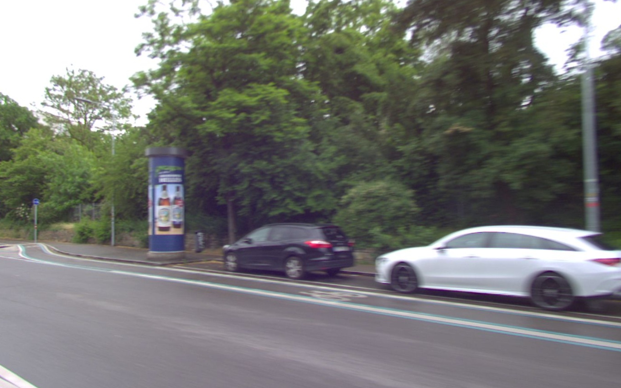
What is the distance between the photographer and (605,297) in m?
7.78

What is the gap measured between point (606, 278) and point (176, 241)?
43.0 ft

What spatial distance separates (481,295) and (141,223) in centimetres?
2011

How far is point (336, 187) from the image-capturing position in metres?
19.8

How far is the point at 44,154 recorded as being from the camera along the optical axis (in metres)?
36.1

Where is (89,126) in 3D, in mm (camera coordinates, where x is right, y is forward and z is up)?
(-23583, 46524, 7066)

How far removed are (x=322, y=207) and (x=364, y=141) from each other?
12.7ft

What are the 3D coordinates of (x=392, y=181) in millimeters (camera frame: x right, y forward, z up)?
(2716, 15700, 393)

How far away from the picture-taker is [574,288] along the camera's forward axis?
797 centimetres

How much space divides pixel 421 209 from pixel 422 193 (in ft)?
8.67

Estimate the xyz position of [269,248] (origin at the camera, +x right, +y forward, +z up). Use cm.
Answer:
(-115, 1244, -147)

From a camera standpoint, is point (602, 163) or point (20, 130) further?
point (20, 130)

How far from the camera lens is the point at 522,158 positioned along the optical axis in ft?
39.9

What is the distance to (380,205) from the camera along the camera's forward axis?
15.3m

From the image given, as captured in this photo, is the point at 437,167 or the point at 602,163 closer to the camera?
the point at 602,163

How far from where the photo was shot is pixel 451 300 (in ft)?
30.0

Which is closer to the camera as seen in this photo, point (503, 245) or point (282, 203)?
point (503, 245)

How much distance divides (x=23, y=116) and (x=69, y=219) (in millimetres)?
19353

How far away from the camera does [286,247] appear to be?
40.0ft

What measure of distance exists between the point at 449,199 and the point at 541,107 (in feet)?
14.5

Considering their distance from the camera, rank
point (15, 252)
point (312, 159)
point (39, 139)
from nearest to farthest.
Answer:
point (312, 159) → point (15, 252) → point (39, 139)

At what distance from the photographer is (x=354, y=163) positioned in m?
19.1

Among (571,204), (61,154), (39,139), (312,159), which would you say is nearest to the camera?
(571,204)
